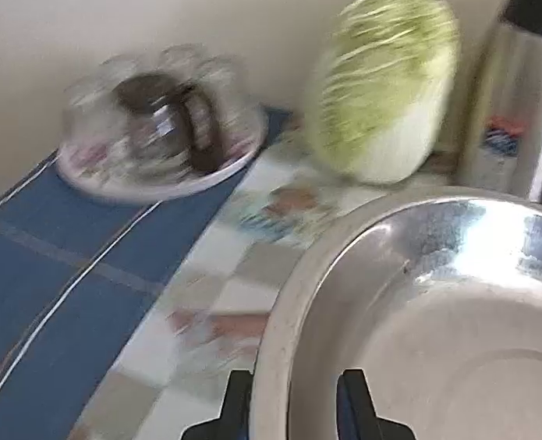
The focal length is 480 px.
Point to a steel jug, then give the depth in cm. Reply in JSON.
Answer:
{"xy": [536, 85], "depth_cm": 42.1}

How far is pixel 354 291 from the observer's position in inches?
6.44

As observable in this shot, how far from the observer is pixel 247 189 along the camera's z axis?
1.826 feet

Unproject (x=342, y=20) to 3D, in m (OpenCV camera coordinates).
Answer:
(0.074, -0.212, 0.473)

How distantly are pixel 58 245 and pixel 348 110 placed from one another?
1.134ft

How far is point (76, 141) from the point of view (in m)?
0.61

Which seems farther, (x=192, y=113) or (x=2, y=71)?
(x=2, y=71)

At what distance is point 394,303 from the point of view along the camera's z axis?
0.18 meters

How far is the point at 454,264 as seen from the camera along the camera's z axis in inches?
7.84

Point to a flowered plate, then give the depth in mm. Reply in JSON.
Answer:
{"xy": [88, 168], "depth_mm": 600}

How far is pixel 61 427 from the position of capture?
331 mm

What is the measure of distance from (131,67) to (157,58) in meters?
0.05

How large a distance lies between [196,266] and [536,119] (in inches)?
14.99

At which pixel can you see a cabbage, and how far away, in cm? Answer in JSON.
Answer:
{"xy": [384, 85], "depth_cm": 45.4}

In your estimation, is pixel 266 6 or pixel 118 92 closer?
pixel 118 92

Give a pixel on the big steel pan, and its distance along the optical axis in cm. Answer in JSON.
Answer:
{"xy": [512, 413], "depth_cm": 16.5}

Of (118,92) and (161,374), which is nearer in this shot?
(161,374)

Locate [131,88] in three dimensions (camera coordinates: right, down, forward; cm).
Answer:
(-16.7, -15.9, 54.2)

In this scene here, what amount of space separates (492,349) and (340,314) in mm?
78

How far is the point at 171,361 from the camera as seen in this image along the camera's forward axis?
14.94 inches

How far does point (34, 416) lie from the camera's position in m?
0.34

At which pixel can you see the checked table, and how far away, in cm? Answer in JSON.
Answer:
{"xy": [169, 319], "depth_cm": 41.4}
